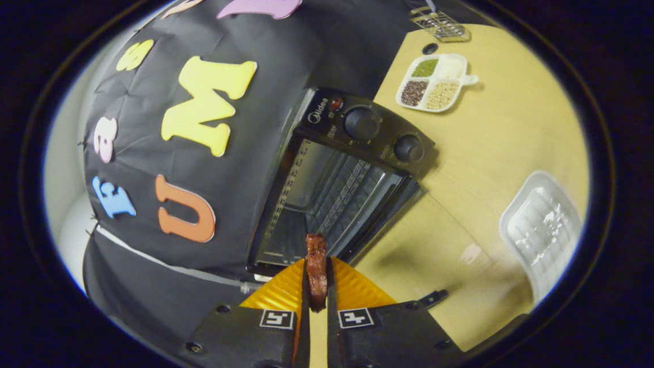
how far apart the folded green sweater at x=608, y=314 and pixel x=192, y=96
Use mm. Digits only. no folded green sweater in view
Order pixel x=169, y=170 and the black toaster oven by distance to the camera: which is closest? black toaster oven
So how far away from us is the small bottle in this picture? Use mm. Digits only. no small bottle visible
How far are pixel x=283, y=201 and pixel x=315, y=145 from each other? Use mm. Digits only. 86
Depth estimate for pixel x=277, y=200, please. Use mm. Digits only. 216
